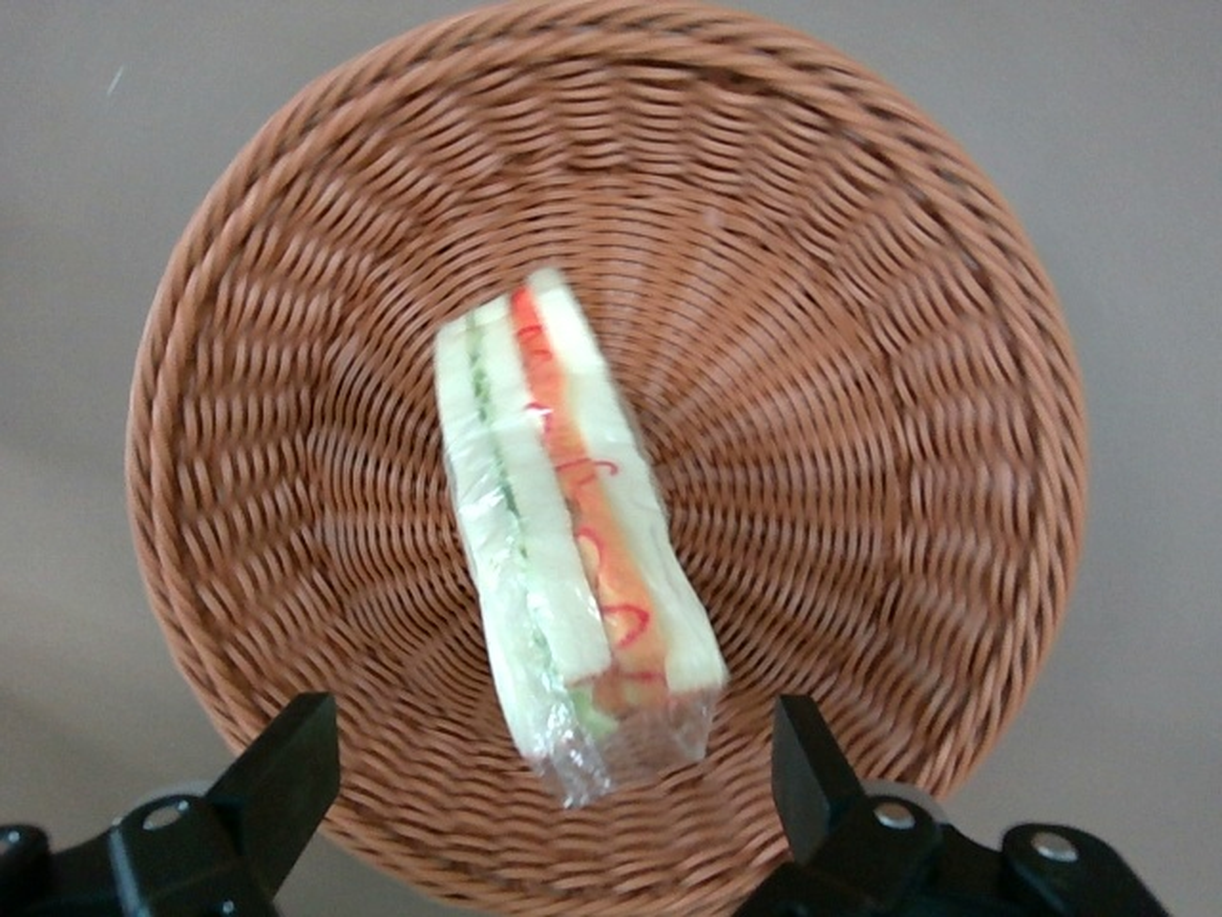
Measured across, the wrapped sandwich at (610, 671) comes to 2 in.
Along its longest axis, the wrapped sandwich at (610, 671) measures 6 in.
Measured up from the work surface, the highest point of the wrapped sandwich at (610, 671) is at 5 in.
